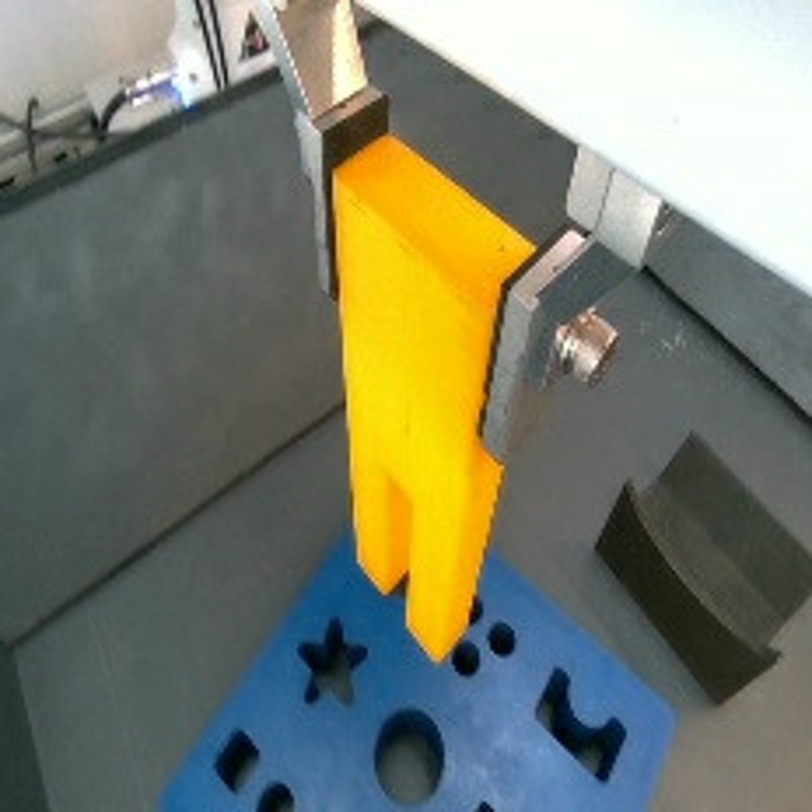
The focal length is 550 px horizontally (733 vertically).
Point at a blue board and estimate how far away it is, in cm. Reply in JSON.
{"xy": [285, 754], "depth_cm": 33.3}
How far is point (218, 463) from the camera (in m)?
0.462
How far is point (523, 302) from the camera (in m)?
0.100
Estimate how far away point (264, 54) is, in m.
0.585
